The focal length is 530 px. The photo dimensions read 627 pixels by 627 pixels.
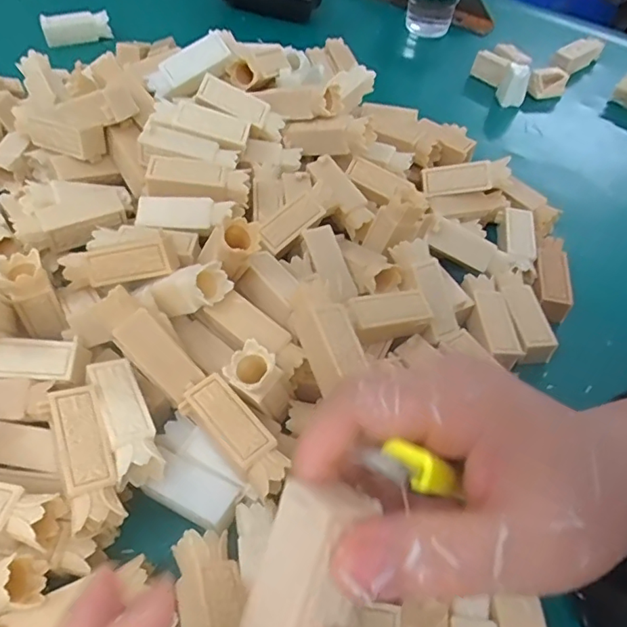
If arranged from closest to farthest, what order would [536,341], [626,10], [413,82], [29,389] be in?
[29,389] < [536,341] < [413,82] < [626,10]

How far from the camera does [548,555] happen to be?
133 millimetres

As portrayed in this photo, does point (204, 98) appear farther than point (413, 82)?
No

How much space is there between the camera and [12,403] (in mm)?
250

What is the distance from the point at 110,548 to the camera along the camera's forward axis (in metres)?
0.240

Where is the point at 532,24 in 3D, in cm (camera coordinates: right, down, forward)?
(25.3, -33.3, 61.8)

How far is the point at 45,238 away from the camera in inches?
12.18

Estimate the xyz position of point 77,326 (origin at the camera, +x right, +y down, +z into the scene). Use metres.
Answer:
(-0.120, 0.007, 0.269)

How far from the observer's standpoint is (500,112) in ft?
1.603

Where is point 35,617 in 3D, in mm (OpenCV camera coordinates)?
(-110, 121, 207)

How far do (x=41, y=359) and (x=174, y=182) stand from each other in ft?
0.424

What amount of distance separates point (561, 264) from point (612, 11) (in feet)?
5.574

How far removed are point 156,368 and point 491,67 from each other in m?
0.444

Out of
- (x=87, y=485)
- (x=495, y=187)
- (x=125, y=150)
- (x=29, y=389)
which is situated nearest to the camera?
(x=87, y=485)

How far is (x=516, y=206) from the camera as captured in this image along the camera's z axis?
0.385 m

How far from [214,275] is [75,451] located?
10.7 cm

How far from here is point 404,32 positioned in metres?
0.580

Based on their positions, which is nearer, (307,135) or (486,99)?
(307,135)

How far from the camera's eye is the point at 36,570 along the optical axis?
216 millimetres

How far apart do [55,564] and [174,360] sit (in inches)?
3.89

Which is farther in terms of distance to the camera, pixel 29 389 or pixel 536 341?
pixel 536 341

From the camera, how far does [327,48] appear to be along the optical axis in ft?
1.658

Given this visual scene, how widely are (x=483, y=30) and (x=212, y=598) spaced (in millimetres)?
609
